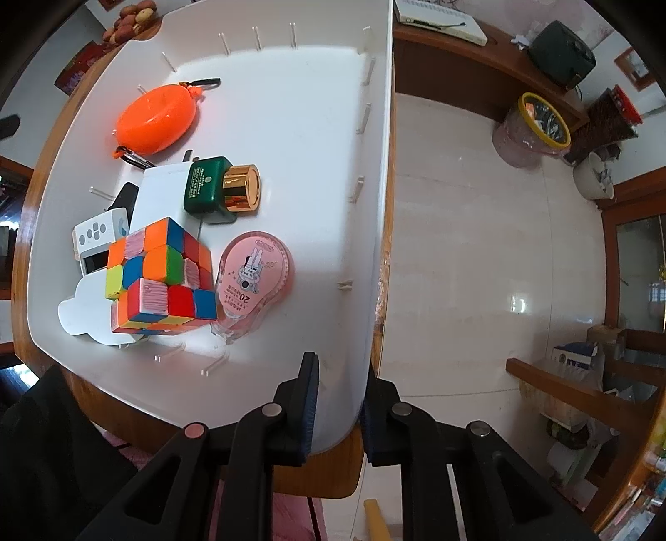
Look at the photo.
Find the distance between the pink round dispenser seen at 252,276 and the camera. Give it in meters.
~0.15 meters
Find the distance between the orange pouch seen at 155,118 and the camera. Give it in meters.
~0.12 meters
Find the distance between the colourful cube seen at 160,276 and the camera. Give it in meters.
~0.11 meters
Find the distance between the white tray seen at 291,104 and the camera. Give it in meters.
~0.17 meters
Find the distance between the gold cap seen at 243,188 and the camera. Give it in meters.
~0.14 meters
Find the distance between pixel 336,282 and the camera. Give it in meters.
~0.17 meters
